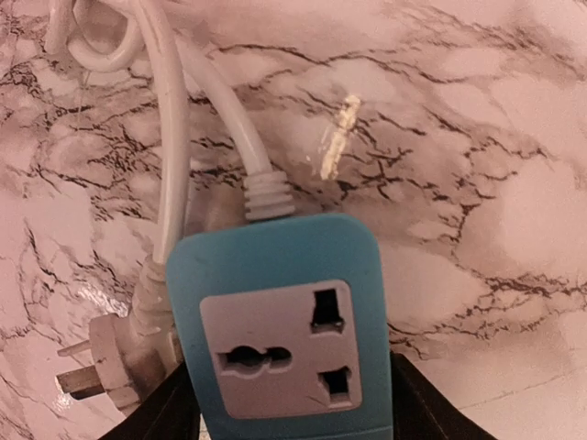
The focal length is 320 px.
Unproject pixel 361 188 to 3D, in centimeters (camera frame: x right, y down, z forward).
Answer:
(2.3, -0.9, 9.4)

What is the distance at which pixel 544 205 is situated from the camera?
89 millimetres

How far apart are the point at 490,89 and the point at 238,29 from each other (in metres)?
0.091

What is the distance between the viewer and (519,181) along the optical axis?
89 mm

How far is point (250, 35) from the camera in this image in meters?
0.095

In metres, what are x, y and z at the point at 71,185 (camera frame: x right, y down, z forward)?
(-0.083, -0.012, 0.103)

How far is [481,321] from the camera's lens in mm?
92

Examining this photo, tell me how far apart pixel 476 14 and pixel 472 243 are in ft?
0.283

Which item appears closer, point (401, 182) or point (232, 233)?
point (232, 233)

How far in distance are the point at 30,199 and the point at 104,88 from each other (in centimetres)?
5.8

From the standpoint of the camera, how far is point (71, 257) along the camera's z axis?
104mm

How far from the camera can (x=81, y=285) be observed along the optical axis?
0.104 metres

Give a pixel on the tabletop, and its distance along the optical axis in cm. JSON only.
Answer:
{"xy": [478, 137], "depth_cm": 9.0}

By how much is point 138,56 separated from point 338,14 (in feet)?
0.242

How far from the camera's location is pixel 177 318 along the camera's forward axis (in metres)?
0.069

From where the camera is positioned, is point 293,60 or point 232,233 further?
point 293,60

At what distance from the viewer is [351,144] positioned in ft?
0.308

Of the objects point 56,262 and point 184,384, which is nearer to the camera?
point 184,384

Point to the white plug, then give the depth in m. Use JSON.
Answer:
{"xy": [97, 361], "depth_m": 0.073}

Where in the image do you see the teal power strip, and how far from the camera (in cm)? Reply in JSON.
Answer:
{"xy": [275, 261], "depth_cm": 6.6}
